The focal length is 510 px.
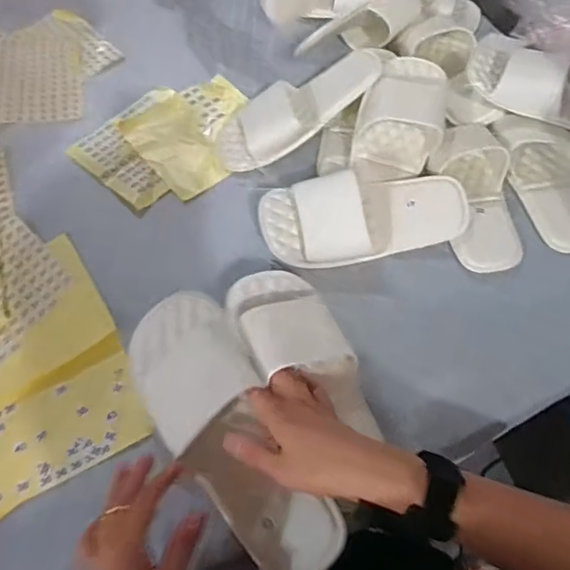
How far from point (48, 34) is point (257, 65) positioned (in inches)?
12.59

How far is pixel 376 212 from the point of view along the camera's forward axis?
0.572 m

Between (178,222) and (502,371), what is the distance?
40.9 cm

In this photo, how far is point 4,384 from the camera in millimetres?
540

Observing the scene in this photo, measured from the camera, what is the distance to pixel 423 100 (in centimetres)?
60.9

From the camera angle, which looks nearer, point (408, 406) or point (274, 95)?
point (408, 406)

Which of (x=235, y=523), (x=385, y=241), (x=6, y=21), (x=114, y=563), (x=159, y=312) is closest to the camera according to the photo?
(x=114, y=563)

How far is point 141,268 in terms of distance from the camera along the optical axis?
2.004 ft

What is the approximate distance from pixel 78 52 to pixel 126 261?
14.68 inches

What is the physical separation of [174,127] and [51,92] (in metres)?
0.191

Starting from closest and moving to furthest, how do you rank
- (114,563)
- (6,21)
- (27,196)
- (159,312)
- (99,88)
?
(114,563)
(159,312)
(27,196)
(99,88)
(6,21)

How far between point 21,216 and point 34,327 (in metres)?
0.151

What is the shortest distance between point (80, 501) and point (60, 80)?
56.6 centimetres

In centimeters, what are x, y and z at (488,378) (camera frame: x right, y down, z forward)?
(21.1, 9.6, 51.5)

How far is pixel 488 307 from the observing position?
1.768 feet

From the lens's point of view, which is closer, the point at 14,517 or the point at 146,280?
the point at 14,517

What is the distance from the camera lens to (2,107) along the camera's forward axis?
2.330 feet

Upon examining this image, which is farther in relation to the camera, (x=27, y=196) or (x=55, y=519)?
(x=27, y=196)

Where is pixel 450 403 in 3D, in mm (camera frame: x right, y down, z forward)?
(169, 121, 512)

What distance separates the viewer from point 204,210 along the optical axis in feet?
2.080

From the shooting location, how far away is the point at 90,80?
73.6cm

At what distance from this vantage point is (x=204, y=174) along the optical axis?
2.113 feet

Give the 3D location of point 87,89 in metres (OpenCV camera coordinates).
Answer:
(-0.282, -0.279, 0.730)
